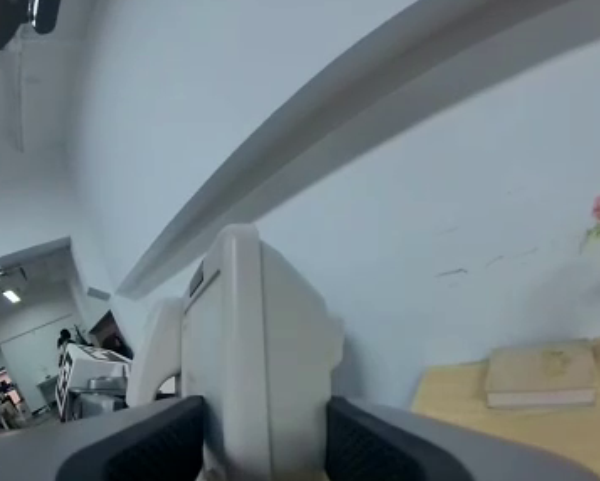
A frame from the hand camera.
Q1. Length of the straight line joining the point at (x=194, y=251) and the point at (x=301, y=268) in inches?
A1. 26.6 inches

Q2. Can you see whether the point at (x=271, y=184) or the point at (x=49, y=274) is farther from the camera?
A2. The point at (x=49, y=274)

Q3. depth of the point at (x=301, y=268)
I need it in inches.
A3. 33.7 inches

